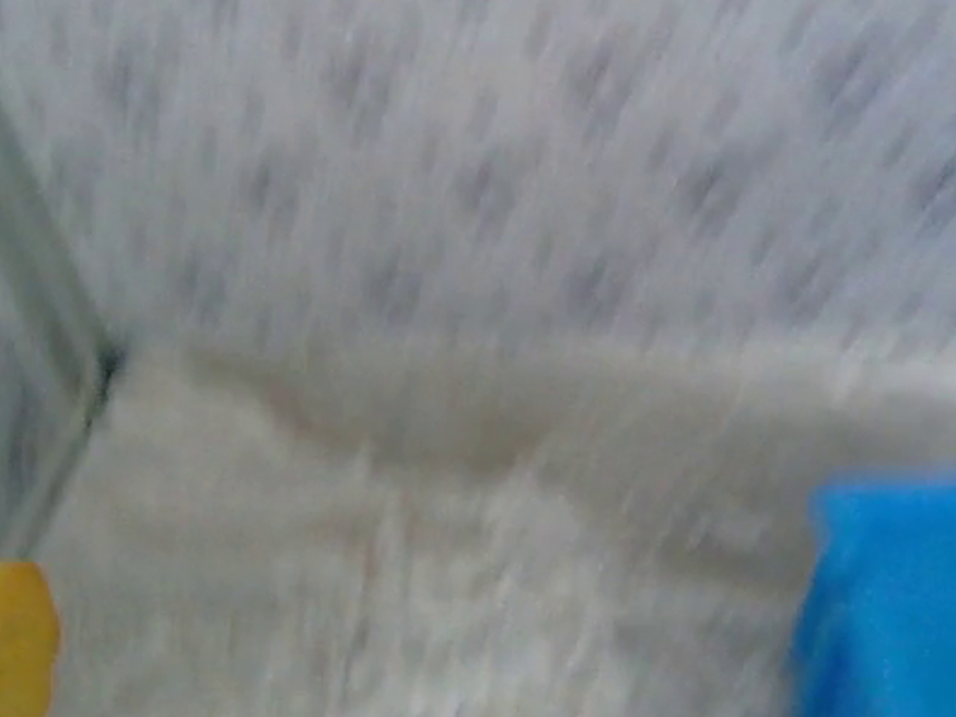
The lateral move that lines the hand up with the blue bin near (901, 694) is 120 mm to the right.
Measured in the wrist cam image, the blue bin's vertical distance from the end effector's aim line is 179 mm down.
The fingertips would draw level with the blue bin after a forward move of 139 mm.
